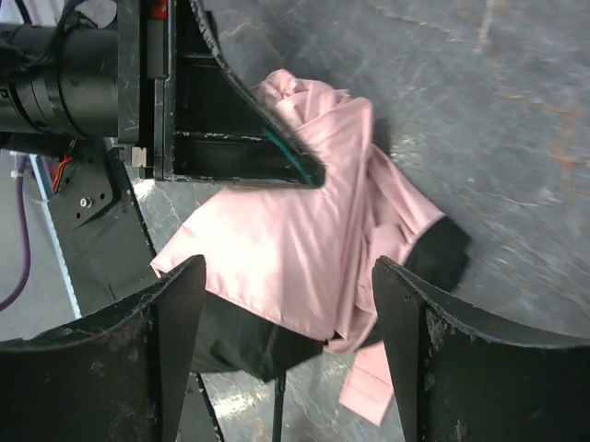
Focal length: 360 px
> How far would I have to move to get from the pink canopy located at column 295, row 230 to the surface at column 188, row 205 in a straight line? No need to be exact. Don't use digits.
Fifteen centimetres
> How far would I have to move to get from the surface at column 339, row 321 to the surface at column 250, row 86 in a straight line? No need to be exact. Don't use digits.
Nineteen centimetres
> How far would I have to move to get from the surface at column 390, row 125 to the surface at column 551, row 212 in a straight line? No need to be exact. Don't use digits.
Ten centimetres
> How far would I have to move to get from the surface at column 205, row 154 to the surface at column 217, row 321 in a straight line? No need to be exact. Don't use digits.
Nine centimetres
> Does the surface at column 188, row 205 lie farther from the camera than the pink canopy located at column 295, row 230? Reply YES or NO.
YES
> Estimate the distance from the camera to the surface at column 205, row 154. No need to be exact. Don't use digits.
Nineteen centimetres
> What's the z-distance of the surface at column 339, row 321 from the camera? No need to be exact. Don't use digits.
Twenty-one centimetres
